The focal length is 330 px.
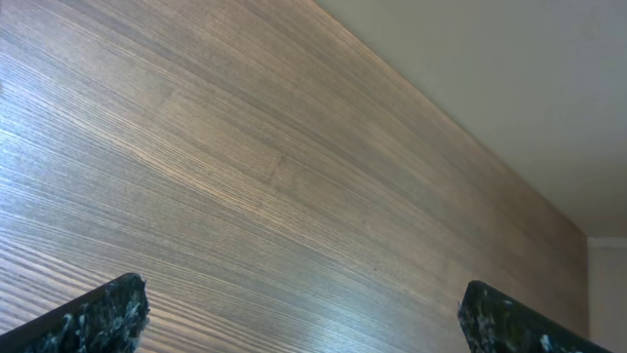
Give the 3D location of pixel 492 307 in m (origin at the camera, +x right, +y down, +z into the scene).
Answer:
(0.044, 0.032, 0.082)

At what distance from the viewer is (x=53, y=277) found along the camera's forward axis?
0.311m

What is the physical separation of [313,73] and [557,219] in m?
0.782

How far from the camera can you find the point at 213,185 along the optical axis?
1.345 feet

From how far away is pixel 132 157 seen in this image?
36.7cm

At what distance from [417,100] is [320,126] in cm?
24.8

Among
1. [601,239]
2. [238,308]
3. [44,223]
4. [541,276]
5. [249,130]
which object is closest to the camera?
[44,223]

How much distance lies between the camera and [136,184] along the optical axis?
36.4cm

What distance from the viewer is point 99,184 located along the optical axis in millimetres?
345

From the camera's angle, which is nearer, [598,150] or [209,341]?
[209,341]

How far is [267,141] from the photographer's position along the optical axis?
1.514 feet

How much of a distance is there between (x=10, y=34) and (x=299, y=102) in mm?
335

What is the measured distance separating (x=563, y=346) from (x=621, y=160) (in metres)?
0.833

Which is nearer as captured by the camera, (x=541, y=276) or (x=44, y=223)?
(x=44, y=223)

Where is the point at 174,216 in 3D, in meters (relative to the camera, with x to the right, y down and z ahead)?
(-0.159, 0.045, 0.379)

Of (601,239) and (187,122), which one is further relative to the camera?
(601,239)

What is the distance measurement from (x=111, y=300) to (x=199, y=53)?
0.416 meters

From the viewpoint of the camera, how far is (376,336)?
0.497m

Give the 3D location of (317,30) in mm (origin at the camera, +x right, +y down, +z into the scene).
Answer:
(6, -243, 551)

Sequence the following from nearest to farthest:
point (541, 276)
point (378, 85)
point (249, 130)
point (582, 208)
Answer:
1. point (249, 130)
2. point (378, 85)
3. point (541, 276)
4. point (582, 208)

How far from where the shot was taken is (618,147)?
64.1 cm

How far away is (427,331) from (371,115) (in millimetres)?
376

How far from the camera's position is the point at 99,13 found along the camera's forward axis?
376 millimetres
